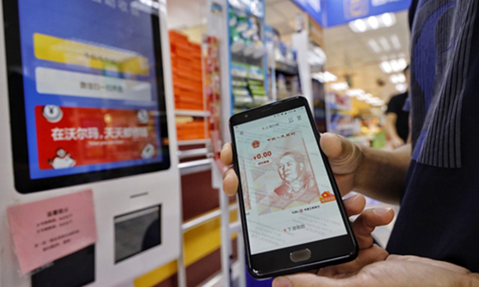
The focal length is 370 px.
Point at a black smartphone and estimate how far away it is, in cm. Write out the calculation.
Pixel: (287, 192)
Endpoints: (265, 105), (305, 270)
Span in pixels = √((305 - 265)² + (270 - 105)²) = 170 px
Real span ≈ 14.8 cm
Depth = focal length × real span / span in pixels = 370 × 14.8 / 170 = 32.2 cm
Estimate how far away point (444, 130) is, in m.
0.29
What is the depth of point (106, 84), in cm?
44.7
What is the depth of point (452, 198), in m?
0.28
